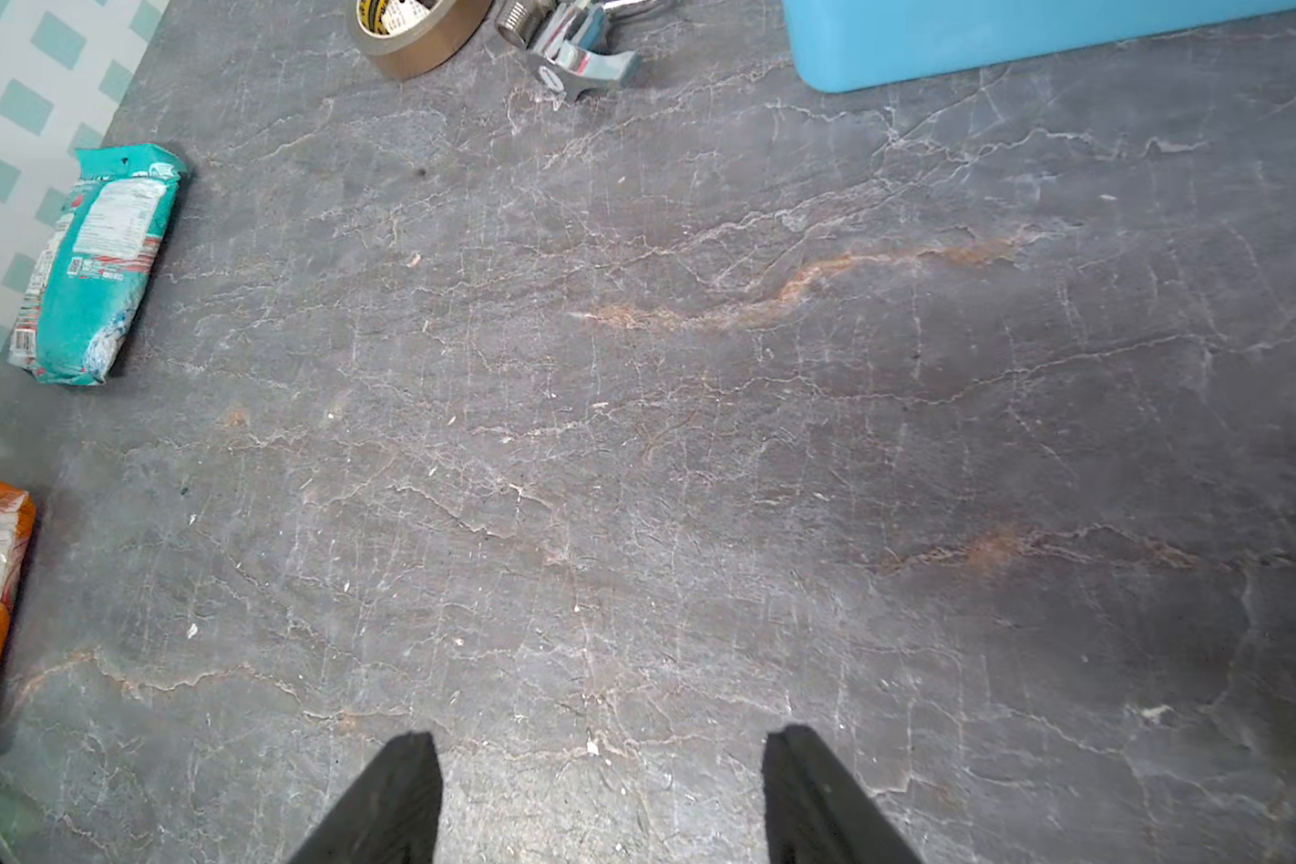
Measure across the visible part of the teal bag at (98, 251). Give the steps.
True size ≈ 17.2 cm
Edge pixels: (51, 382), (138, 144)
Size in the image = √((138 − 51)² + (382 − 144)²) = 253 px
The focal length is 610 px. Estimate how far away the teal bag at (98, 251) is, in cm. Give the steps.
Depth = focal length × true size / size in the image = 610 × 17.2 / 253 = 41.5 cm
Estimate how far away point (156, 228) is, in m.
0.421
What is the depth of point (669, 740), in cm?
22.5
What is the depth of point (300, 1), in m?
0.442
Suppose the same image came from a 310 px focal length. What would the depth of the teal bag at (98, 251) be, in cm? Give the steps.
Depth = focal length × true size / size in the image = 310 × 17.2 / 253 = 21.1 cm
